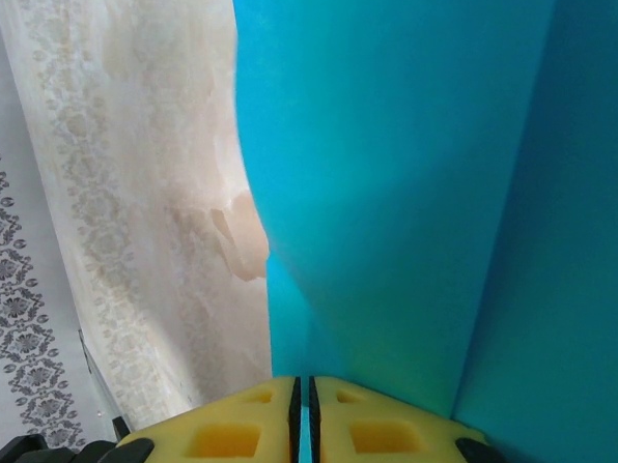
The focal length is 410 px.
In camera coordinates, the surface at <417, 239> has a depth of 2.5in.
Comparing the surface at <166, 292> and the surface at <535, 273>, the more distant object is the surface at <166, 292>.
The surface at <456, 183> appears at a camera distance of 2.2in.
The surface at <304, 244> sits 3.4in from the camera.
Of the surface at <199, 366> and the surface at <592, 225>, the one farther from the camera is the surface at <199, 366>.
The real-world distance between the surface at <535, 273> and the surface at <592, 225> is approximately 0.4in.
